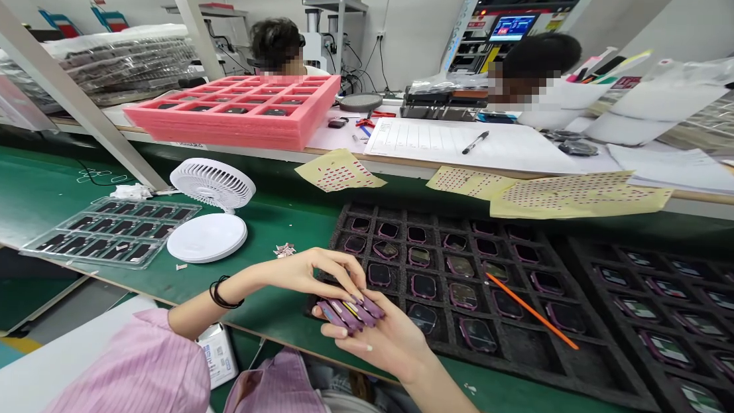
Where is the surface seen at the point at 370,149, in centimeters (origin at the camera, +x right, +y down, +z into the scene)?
(0.4, -13.1, 36.8)

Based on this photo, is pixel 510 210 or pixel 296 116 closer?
pixel 296 116

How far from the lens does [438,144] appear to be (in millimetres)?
402

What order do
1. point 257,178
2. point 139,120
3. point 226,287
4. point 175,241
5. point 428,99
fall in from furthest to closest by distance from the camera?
point 257,178 > point 428,99 > point 175,241 > point 139,120 > point 226,287

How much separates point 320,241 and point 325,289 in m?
0.276

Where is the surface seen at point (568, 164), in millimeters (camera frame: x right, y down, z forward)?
(290, -83, 384)

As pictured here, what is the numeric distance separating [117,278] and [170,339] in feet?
1.023

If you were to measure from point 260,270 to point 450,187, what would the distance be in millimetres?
352

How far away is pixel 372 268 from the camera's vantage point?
41.7 cm

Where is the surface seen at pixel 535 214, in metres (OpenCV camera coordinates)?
(0.288, 0.017, 0.449)

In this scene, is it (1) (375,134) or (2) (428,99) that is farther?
(2) (428,99)

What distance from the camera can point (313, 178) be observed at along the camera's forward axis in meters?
0.437

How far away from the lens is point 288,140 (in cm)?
32.3

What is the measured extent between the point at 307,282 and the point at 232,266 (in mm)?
265

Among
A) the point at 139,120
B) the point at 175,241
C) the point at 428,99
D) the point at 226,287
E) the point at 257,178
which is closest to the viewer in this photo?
the point at 226,287

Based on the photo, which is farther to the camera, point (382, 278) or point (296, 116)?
point (382, 278)

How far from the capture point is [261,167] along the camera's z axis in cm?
93.3

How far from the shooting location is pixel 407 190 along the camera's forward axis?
23.47 inches

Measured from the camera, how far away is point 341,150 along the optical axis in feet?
1.182

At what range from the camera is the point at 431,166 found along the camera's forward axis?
37.4 cm

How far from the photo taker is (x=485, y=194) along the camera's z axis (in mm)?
417

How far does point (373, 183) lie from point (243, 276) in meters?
0.316

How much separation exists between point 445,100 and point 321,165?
0.335 m
